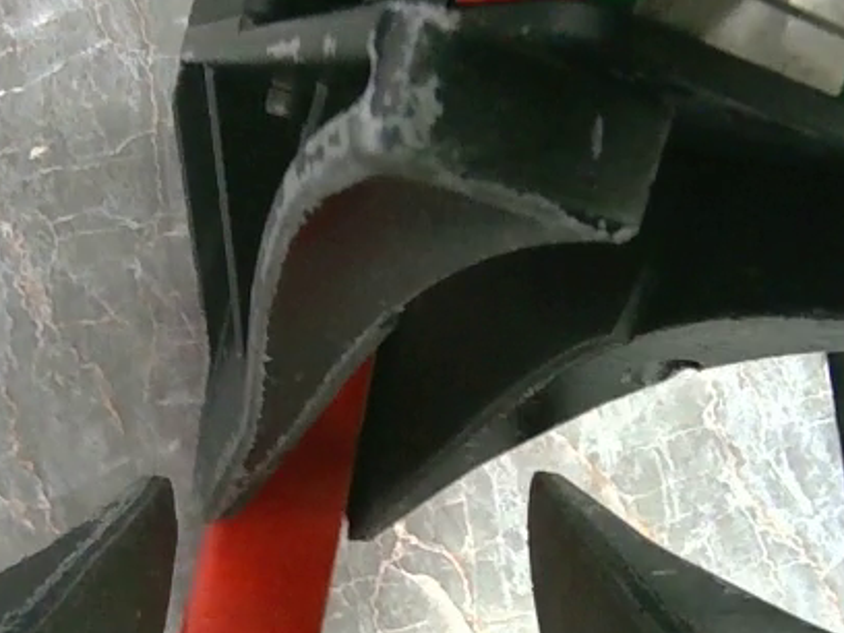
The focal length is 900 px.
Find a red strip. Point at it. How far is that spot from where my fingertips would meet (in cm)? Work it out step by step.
Where the fingertips would meet: at (351, 476), depth ≈ 14.9 cm
Red strip: at (255, 611), depth ≈ 15.8 cm
Ahead = object depth − fingertip depth = 15.8 − 14.9 = 0.9 cm
Right of the fingertips ≈ -1.7 cm
Down from the fingertips ≈ 2.5 cm
Straight-line distance = √(ahead² + right² + down²) = √(0.9² + (-1.7)² + 2.5²) = 3.2 cm
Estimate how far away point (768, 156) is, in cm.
8.9
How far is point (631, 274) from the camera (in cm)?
10.7
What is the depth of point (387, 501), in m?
0.15
